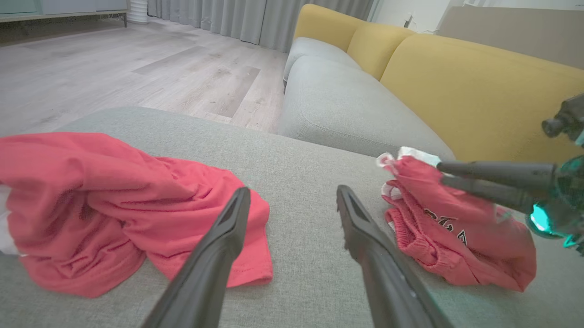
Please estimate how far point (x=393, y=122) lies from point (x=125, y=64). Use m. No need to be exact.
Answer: 1.73 metres.
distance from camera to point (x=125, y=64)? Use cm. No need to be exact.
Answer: 146 centimetres.
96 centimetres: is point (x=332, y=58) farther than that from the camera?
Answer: Yep.
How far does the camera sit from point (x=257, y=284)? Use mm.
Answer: 188 millimetres.
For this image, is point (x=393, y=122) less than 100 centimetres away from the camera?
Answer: Yep.
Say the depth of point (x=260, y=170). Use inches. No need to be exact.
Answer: 12 inches.
